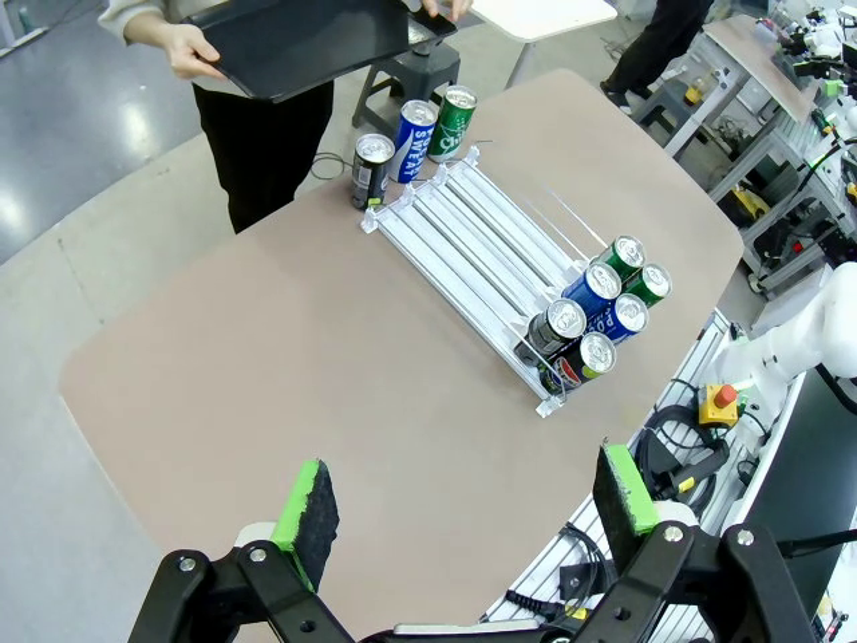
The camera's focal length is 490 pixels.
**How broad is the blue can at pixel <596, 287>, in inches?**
Approx. 2.5in.

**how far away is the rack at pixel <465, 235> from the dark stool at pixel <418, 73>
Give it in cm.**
Approx. 112.6cm.

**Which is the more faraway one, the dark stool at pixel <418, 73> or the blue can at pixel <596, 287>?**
The dark stool.

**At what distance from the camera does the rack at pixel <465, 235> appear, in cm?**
Approx. 72.5cm.

